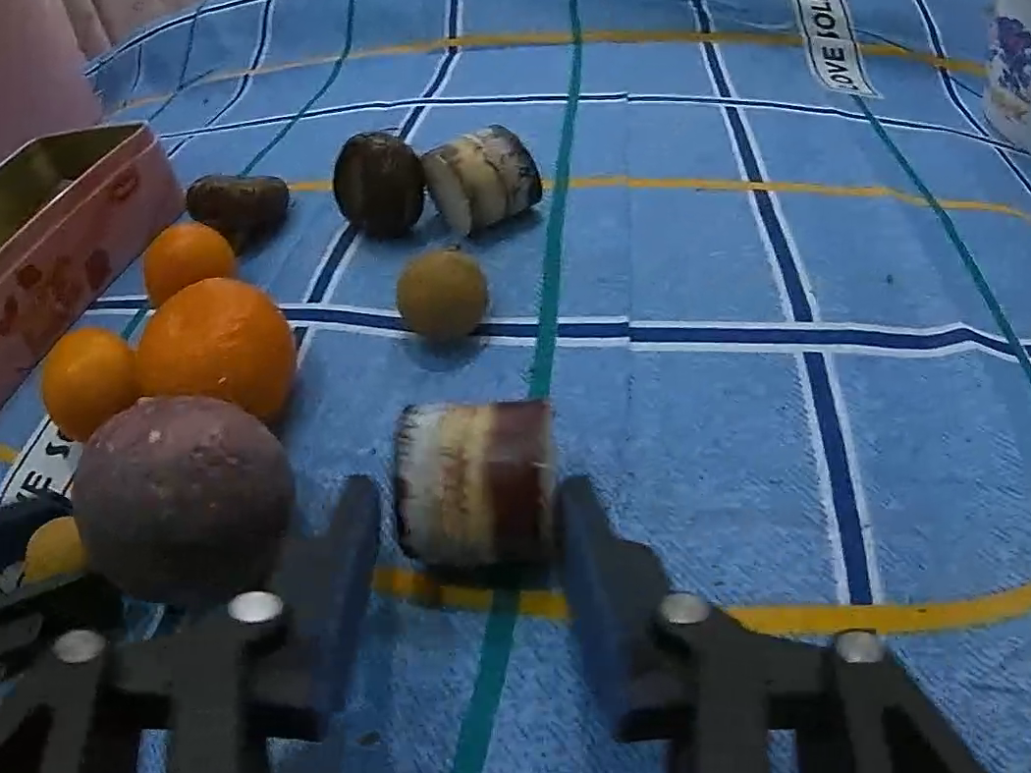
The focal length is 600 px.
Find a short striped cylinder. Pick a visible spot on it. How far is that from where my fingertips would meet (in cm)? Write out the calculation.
Where the fingertips would meet: pixel (467, 502), depth ~ 12.9 cm
Short striped cylinder: pixel (476, 481), depth ~ 10.7 cm
Forward = object depth - fingertip depth = 10.7 - 12.9 = -2.2 cm
Right of the fingertips ~ 0.1 cm
Down from the fingertips ~ -1.0 cm
Straight-line distance = sqrt(forward**2 + right**2 + down**2) = sqrt((-2.2)**2 + 0.1**2 + (-1.0)**2) = 2.4 cm
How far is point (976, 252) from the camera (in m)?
0.156
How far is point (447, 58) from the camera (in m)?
0.339
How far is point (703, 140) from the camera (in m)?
0.230
